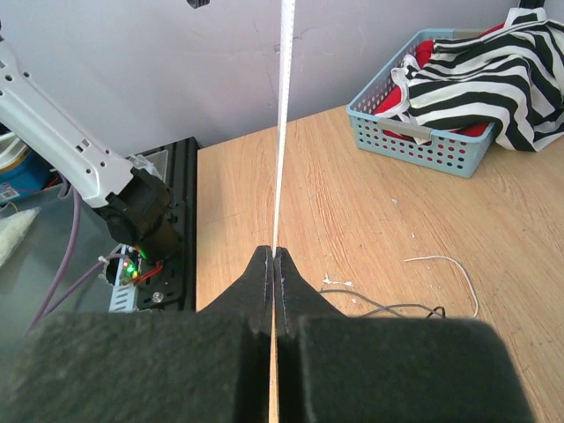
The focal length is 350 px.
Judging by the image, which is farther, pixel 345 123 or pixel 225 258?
pixel 345 123

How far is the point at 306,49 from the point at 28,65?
1.677 feet

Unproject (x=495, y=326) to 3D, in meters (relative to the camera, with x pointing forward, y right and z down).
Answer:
(0.366, 0.226, 0.121)

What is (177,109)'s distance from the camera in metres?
0.723

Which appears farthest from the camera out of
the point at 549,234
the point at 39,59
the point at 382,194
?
the point at 39,59

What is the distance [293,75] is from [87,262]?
52.6 centimetres

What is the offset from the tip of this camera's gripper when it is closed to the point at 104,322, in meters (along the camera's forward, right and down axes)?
(-0.116, -0.012, -0.008)

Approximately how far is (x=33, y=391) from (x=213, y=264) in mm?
499

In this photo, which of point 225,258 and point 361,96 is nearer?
point 225,258

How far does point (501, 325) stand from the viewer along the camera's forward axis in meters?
0.365

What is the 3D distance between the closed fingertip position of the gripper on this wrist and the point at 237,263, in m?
0.368

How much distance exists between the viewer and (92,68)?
2.096 ft

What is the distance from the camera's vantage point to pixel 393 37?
0.690 m

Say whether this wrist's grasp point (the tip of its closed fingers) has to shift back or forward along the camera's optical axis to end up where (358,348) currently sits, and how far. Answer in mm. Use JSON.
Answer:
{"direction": "back", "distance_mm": 118}

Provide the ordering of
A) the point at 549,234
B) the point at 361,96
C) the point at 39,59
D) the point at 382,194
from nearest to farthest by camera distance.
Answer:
the point at 549,234, the point at 382,194, the point at 361,96, the point at 39,59

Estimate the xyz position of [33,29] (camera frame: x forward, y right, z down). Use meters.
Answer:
(0.580, -0.423, -0.312)

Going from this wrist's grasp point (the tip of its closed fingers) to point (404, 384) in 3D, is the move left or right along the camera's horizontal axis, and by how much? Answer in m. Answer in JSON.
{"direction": "right", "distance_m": 0.016}

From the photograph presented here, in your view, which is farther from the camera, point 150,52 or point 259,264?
point 150,52

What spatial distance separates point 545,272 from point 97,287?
613 mm

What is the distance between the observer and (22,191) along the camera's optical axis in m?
0.763

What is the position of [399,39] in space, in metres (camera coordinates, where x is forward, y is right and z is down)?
(0.695, 0.234, -0.353)

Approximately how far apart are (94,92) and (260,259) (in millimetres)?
700

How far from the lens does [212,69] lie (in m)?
0.676

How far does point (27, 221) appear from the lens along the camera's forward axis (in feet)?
2.297

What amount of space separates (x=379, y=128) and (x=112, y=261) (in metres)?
0.474

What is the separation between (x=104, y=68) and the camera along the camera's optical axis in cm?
64.3

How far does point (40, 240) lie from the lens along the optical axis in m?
0.660
